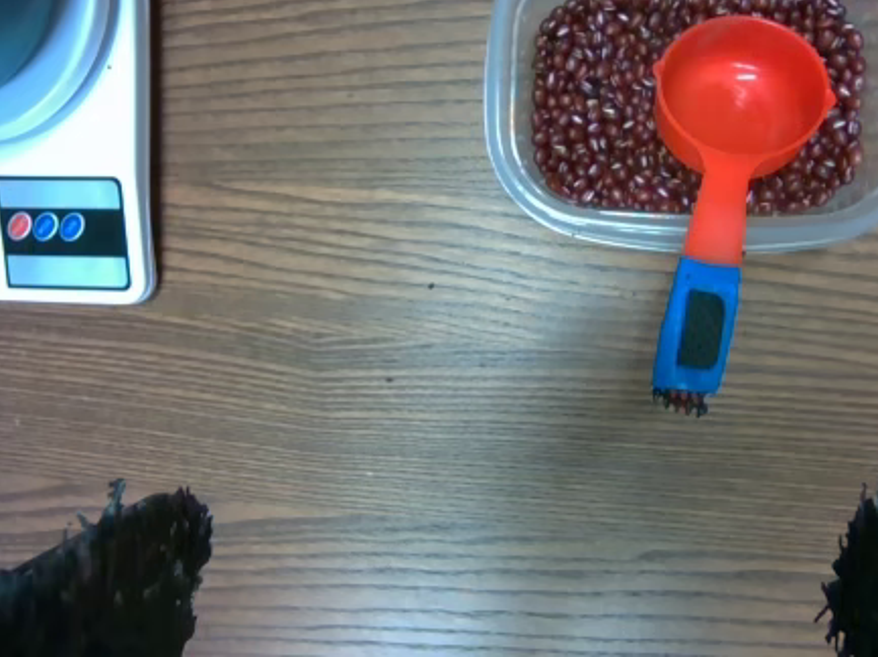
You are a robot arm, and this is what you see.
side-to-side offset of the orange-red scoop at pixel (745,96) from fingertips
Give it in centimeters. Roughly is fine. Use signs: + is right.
9

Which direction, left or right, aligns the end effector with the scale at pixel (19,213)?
left

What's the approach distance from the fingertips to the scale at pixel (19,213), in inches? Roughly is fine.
9

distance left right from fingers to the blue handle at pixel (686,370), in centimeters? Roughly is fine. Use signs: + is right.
5

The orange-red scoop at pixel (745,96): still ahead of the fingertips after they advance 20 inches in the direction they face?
Nope.

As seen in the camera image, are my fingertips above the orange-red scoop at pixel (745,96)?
Nope.

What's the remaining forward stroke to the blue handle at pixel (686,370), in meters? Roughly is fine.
0.12

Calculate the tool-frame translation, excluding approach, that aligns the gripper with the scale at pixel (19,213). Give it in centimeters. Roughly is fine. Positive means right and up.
-25, -3

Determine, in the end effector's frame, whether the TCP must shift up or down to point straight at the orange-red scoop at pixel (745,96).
up

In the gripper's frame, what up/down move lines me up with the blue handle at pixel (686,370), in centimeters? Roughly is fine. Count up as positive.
-4

